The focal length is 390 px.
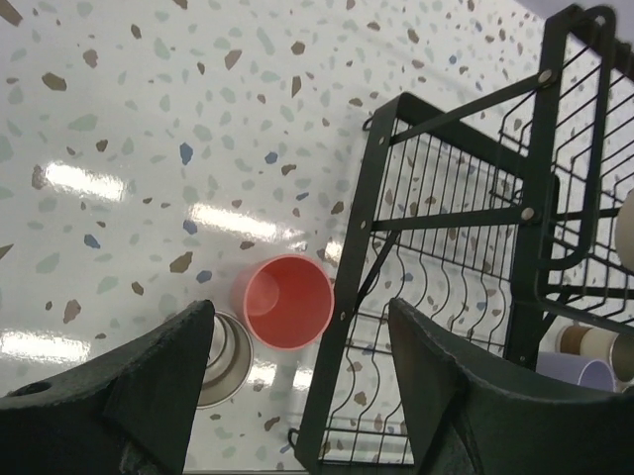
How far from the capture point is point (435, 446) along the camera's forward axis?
93 mm

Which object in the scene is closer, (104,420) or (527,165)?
(104,420)

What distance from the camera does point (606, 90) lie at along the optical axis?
0.714ft

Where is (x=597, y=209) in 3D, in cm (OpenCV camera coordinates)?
(14.9, -1.7, 20.7)

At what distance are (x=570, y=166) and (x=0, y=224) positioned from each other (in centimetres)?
76.5

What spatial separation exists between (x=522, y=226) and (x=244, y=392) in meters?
0.31

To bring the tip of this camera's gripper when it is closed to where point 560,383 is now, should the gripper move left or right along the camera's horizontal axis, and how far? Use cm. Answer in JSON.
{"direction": "right", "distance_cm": 5.2}

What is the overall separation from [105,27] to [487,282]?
0.55 metres

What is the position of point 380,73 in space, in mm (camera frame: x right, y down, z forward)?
(73, -212, 488)

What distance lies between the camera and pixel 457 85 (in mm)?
543

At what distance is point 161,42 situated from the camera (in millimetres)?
379

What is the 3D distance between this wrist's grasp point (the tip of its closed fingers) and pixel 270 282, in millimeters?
264

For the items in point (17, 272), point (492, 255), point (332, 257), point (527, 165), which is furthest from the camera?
point (492, 255)

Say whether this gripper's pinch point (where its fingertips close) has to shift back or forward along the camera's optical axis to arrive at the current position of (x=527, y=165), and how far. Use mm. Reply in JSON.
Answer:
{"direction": "forward", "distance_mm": 98}

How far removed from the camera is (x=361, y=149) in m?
0.47

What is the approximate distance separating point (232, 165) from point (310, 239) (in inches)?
4.60

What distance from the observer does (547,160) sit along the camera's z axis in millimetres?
238

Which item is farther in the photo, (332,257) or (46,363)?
(332,257)

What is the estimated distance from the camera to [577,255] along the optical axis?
20.7 cm

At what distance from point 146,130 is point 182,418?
329 millimetres

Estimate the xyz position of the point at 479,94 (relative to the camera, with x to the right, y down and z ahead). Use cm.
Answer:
(22.9, -21.4, 56.2)

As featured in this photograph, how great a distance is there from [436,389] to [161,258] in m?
0.33

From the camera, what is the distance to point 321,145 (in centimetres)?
44.8

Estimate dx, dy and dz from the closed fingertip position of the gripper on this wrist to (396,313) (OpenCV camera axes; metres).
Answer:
(0.034, 0.001, -0.015)

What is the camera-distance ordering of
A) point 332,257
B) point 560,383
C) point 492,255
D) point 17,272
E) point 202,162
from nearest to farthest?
point 560,383 < point 17,272 < point 202,162 < point 332,257 < point 492,255

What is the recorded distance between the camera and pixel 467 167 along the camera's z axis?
1.780ft

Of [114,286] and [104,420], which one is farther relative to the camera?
[114,286]
